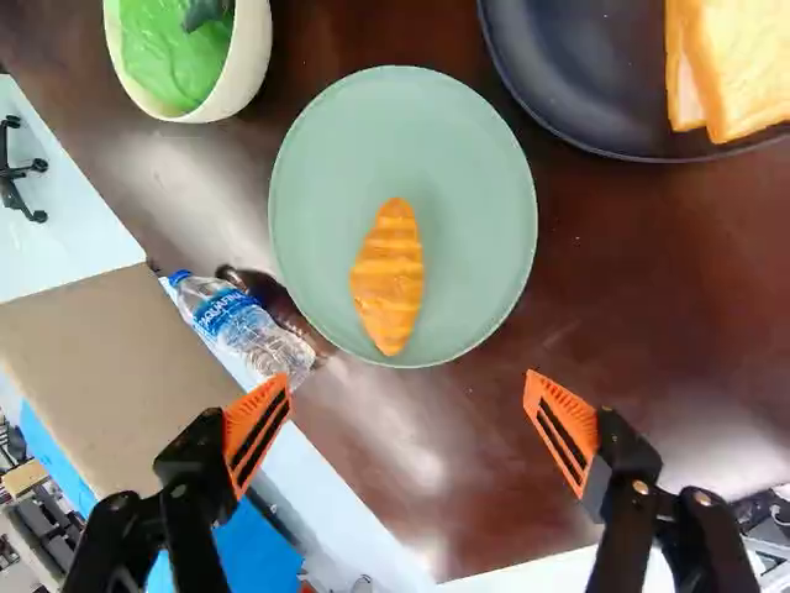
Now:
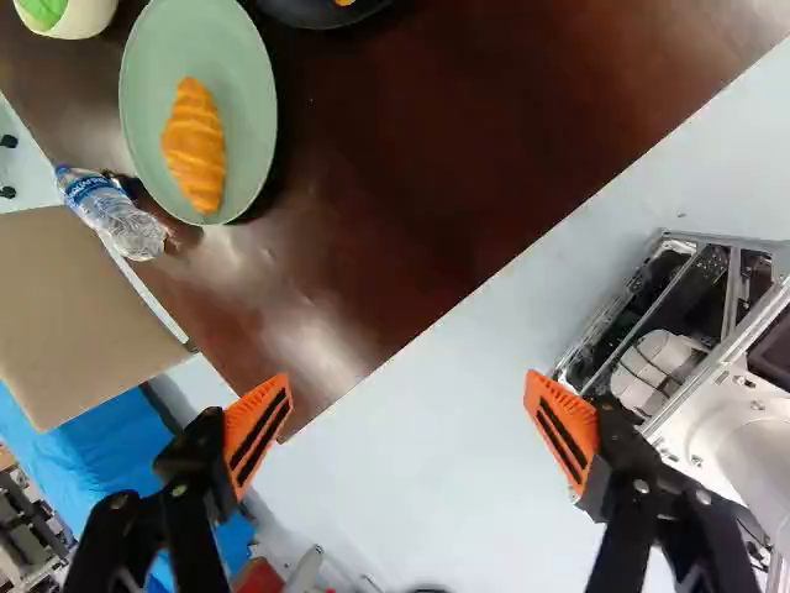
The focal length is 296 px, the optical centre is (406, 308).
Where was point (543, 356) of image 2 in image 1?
hidden
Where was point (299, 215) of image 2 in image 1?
[523, 366]
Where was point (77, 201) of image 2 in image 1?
[214, 331]
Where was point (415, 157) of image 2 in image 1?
[742, 330]
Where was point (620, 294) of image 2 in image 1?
hidden
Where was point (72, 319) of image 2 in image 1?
[160, 407]
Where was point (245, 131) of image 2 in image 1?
[461, 265]
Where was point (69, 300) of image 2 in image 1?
[155, 385]
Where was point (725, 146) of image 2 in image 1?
out of view
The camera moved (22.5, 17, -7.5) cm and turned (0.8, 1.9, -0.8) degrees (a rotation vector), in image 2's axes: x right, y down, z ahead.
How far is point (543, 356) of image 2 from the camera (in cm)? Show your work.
In image 1: hidden, so can't triangulate
Depth by eye ≈ 101.2 cm
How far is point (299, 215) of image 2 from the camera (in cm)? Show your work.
In image 1: (523, 366)
Lens distortion: small
Without the rotation = (523, 366) rotated by (-0.8, -1.9, 0.8) degrees = (511, 371)
Shift in x = 511 − 299 = 212 px
Pixels from centre = 511 − 406 = 105 px
Depth = (focal length × move right − pixels from centre × move ahead) ÷ shift = (296 × 22.5 − 105 × (-7.5)) ÷ 212 = (6660 − (-787.5)) ÷ 212 = 7447.5 ÷ 212 = 35.1 cm
